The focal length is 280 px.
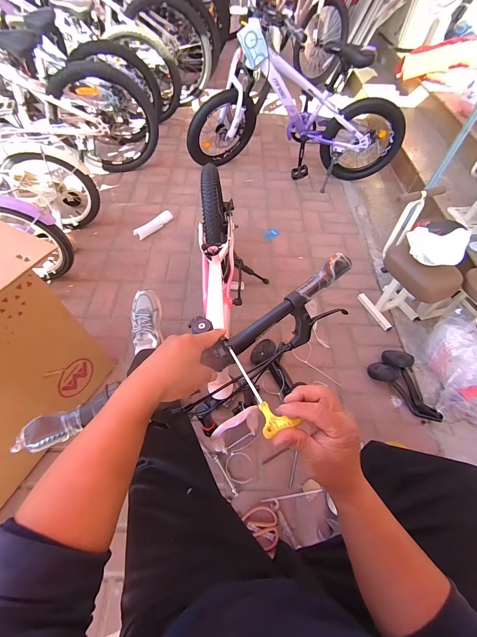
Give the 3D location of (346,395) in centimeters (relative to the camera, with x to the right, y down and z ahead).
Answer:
(40.1, 28.3, 104.9)

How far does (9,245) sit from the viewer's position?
1.547 ft

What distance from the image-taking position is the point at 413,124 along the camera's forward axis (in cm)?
191.6

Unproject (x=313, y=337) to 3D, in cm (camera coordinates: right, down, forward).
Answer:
(31.1, 8.0, 117.8)

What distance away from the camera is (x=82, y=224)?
145.6cm

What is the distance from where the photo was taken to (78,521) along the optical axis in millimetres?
252

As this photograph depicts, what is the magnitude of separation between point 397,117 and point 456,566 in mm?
1838

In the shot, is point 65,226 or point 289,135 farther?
point 289,135

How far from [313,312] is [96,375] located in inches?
34.42

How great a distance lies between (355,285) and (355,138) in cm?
85.4

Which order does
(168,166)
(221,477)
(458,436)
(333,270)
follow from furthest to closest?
(168,166), (458,436), (221,477), (333,270)

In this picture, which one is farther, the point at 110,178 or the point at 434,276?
the point at 110,178

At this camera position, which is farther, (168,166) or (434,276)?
(168,166)

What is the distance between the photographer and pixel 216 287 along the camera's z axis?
0.768 m

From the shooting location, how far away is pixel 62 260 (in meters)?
1.176

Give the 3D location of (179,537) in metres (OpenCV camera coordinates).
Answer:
(-0.107, 0.393, 0.509)

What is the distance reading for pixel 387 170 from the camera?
1.926m

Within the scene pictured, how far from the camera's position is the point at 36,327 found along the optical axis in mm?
696

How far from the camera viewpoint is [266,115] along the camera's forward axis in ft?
7.400

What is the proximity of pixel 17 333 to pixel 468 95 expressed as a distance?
92.50 inches

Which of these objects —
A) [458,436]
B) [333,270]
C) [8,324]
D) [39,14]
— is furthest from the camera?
[39,14]

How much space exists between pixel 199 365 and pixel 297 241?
1280mm

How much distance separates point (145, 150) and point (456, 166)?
1.809m
